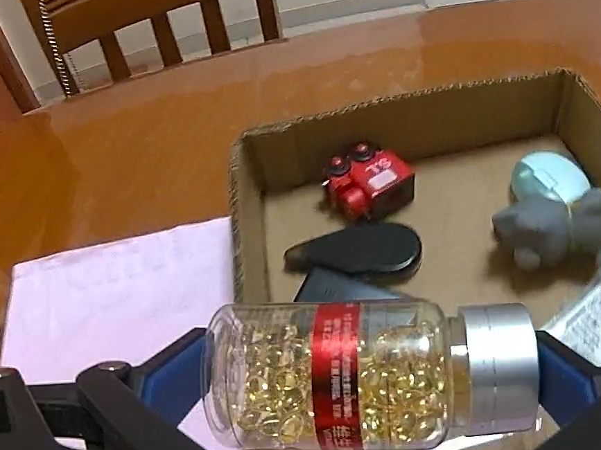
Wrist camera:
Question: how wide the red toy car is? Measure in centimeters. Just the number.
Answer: 5.7

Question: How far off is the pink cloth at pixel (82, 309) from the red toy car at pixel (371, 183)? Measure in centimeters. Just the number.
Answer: 23.3

